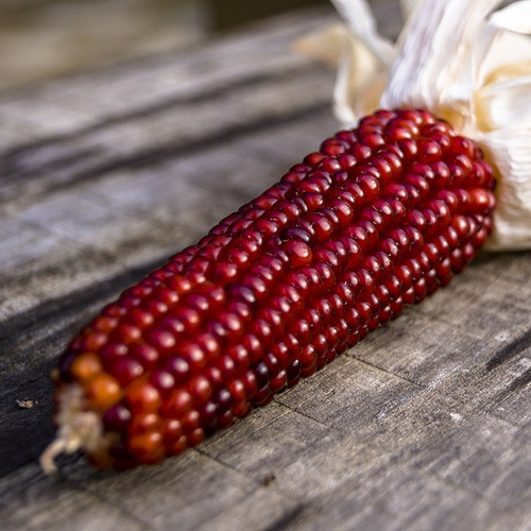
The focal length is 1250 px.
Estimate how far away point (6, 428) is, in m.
0.263
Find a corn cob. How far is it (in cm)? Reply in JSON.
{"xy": [275, 291], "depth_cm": 26.6}
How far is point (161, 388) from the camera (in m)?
0.244
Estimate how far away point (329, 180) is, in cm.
29.1
